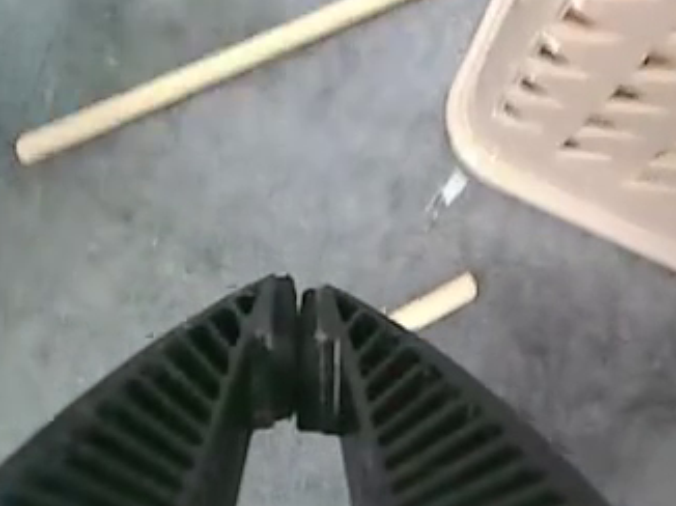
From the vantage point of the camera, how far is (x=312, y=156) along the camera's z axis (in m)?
0.232

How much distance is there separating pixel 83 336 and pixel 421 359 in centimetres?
12.6

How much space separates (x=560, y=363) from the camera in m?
0.223

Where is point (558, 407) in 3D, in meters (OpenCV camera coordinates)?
(0.051, 0.036, 0.221)

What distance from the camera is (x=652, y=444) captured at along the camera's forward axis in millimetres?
219

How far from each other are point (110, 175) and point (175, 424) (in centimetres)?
13.5

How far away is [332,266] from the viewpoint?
22.6 centimetres

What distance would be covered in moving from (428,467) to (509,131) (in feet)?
0.407

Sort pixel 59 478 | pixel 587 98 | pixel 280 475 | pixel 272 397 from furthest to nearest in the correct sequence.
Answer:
pixel 280 475 → pixel 587 98 → pixel 272 397 → pixel 59 478

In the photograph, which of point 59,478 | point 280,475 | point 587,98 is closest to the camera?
point 59,478

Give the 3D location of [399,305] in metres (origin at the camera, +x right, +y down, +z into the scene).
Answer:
(0.015, 0.013, 0.224)

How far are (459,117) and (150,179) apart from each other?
0.256 ft

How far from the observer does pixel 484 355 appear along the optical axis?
22.3 centimetres

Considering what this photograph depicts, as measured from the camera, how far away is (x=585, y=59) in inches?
6.42

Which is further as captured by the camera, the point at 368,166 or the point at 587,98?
the point at 368,166

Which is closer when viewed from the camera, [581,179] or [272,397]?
[272,397]

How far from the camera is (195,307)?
22.3cm

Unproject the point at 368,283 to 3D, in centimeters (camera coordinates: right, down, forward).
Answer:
(0.7, 0.7, 22.6)

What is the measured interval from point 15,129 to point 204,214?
0.051 metres

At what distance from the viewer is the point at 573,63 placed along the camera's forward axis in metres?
0.166

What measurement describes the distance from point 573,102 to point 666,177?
0.097ft

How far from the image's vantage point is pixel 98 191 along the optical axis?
0.228 m
